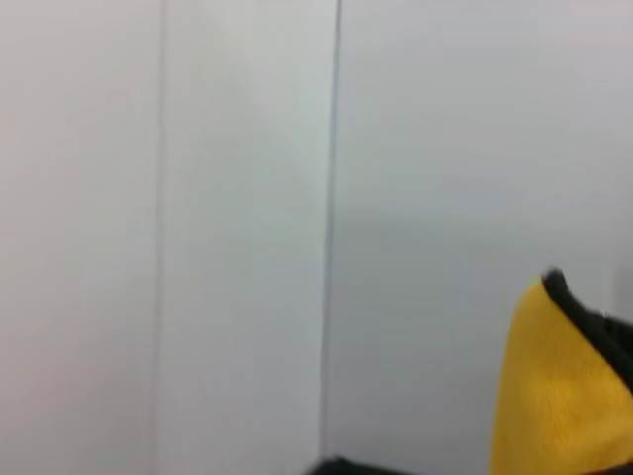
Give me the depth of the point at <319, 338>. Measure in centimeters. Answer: Depth: 88.2 cm.
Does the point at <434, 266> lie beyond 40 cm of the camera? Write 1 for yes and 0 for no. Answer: 1
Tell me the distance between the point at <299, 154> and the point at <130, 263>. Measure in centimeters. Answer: Roughly 34.6 cm in a straight line.
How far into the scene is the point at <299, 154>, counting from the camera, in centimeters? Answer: Roughly 79.7 cm.
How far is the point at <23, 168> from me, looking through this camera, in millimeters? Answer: It's 417 mm away.
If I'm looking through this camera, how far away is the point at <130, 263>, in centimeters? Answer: That's 50.9 cm.
